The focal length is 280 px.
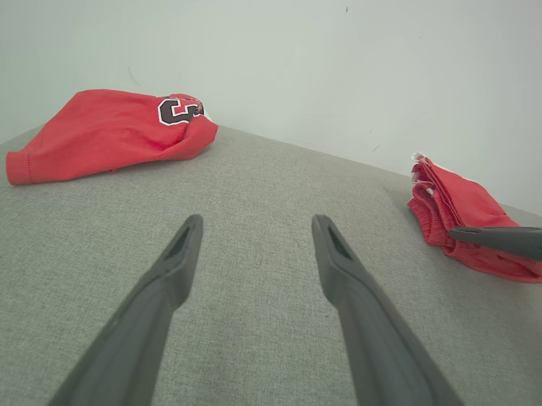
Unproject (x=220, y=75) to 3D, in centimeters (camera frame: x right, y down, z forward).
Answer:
(-10.2, -26.1, 54.9)

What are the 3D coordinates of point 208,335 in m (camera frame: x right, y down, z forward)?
(-0.041, 0.087, 0.180)

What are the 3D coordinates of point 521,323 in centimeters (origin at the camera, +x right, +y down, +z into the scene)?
(23.5, 11.4, 26.3)

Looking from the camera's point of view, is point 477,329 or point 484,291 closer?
point 477,329

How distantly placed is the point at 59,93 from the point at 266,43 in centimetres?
45.7

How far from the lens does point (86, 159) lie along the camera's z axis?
0.823 feet

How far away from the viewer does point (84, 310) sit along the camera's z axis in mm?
169

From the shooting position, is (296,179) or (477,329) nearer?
(477,329)

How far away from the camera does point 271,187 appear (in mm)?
319

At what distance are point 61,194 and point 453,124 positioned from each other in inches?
28.62

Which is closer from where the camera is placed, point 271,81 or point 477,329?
point 477,329

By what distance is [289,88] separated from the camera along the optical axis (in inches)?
22.36

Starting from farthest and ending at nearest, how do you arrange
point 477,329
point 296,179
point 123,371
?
1. point 296,179
2. point 477,329
3. point 123,371

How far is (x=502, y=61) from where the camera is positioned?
1.826ft

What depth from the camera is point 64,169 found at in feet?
0.79

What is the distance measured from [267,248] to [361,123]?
0.47 metres

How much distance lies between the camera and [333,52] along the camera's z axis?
537 mm

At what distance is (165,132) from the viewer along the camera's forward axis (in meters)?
0.31

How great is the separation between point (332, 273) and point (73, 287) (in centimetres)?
18.2

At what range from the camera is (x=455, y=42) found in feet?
1.76

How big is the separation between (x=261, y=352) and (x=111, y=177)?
0.689ft

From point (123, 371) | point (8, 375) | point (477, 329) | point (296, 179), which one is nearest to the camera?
point (123, 371)

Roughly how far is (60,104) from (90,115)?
389 mm
